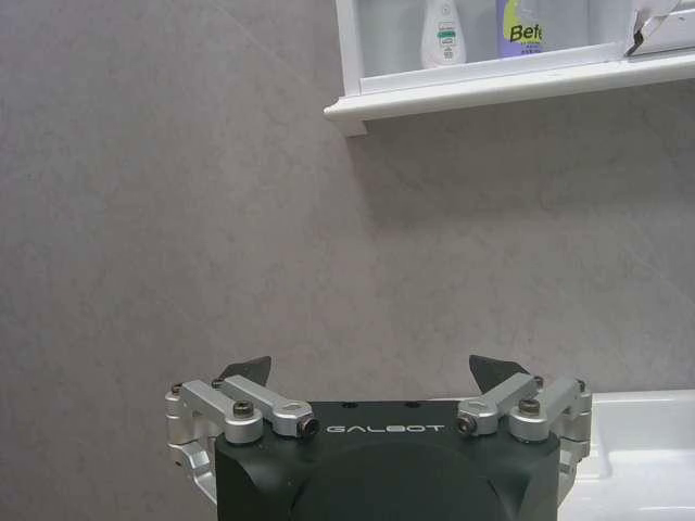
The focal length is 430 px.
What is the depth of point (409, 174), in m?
0.543
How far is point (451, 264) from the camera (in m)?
0.553
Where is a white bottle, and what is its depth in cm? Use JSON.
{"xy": [442, 49], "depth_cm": 44.6}
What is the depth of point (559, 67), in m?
0.406
